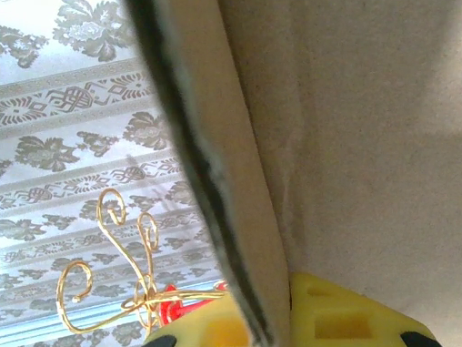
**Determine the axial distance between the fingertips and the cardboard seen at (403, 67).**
2.3 centimeters

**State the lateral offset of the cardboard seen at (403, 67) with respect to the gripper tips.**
3.0 centimeters right

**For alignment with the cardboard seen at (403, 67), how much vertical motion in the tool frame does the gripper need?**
5.4 centimeters up

